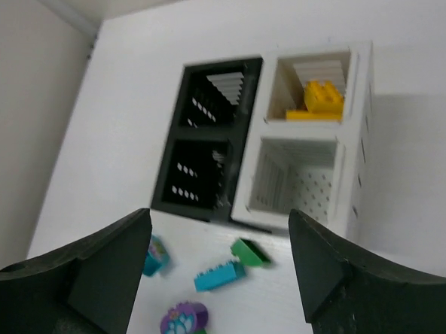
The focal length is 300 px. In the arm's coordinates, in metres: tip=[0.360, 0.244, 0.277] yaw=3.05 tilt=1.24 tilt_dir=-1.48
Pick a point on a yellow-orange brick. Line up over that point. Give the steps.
Yellow-orange brick: pixel (322, 97)
Where the gripper would land: (326, 253)
Error right in the image ≈ 0.033 m
Error up in the image ≈ 0.148 m
Image right, in the arm's axes = (cos(yaw), sin(yaw)) = (cos(3.05), sin(3.05)) = (-0.996, 0.091)
Image up, in the arm's axes = (-sin(yaw), cos(yaw)) = (-0.091, -0.996)
Move = error right × image right + error up × image up = 0.033 × (-0.996, 0.091) + 0.148 × (-0.091, -0.996) = (-0.046, -0.144) m
Target = tip + move = (0.360, 0.244) + (-0.046, -0.144) = (0.314, 0.100) m
Length of the move = √((-0.046)² + (-0.144)²) = 0.151 m
Lined up already (within 0.02 m)? 0.151 ≥ 0.02, so no
